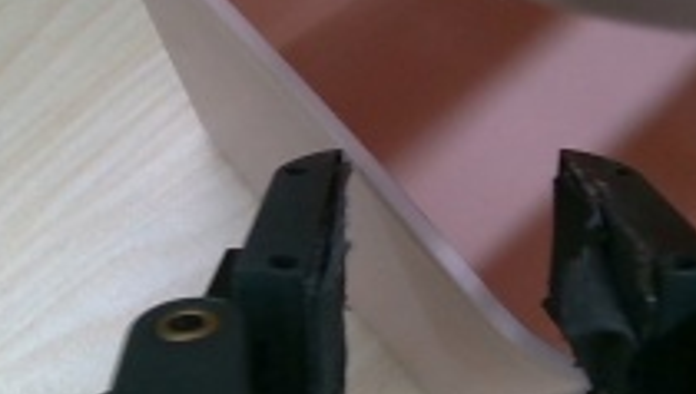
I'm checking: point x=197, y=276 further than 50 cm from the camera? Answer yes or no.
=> No.
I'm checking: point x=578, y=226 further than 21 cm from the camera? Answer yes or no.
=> No.
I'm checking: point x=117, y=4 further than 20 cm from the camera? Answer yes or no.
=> Yes.
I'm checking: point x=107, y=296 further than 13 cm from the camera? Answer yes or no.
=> Yes.
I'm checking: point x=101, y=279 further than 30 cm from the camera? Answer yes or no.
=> No.
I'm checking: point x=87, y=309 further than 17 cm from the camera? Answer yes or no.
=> Yes.
